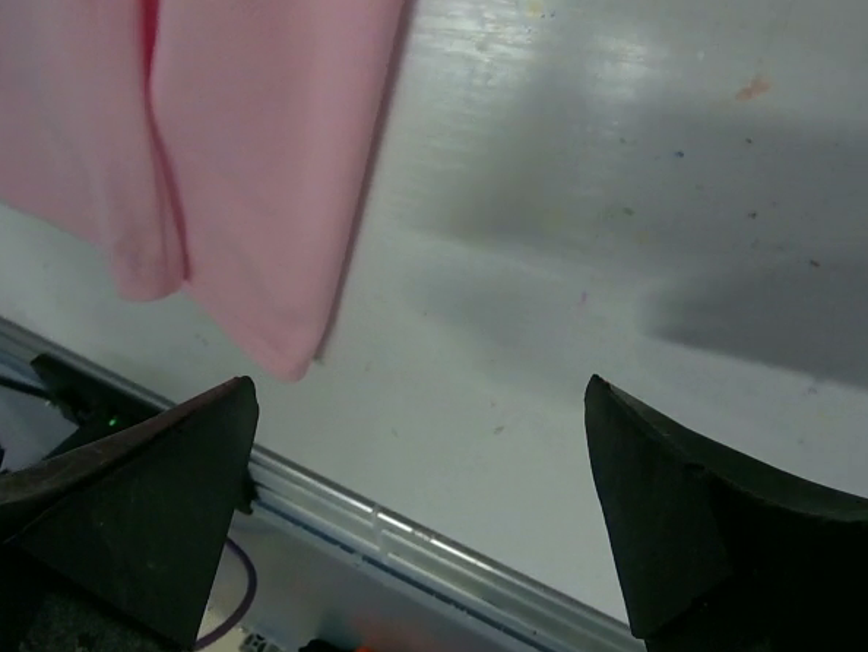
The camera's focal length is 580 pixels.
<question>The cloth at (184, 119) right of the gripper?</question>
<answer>No</answer>
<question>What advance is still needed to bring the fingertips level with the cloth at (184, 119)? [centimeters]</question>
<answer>About 9.8 centimetres</answer>
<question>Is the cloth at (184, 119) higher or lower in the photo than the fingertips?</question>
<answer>Higher</answer>
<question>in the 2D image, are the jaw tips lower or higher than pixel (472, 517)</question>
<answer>Higher</answer>
